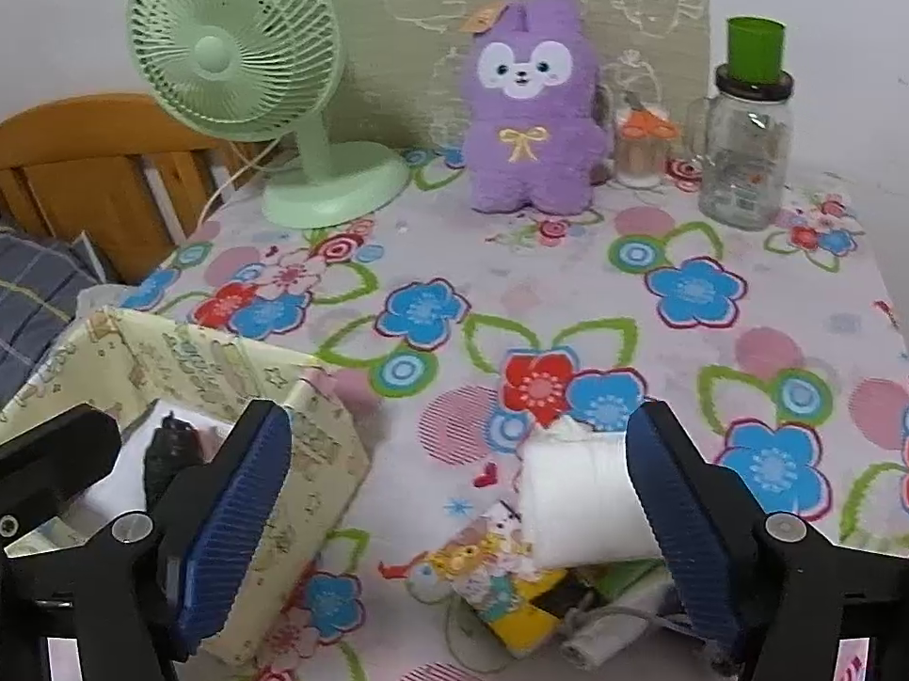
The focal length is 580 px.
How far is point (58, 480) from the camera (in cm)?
9.6
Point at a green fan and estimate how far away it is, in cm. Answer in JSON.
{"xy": [244, 57], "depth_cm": 44.4}
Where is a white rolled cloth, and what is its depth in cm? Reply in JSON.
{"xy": [578, 496], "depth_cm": 25.8}
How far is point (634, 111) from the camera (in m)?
0.534
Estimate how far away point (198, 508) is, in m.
0.078
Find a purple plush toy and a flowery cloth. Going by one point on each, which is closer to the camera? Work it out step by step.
Purple plush toy: pixel (534, 106), depth ≈ 51.8 cm
Flowery cloth: pixel (697, 294), depth ≈ 43.2 cm
Comparison: 43.2 < 51.8
Closer to the camera: flowery cloth
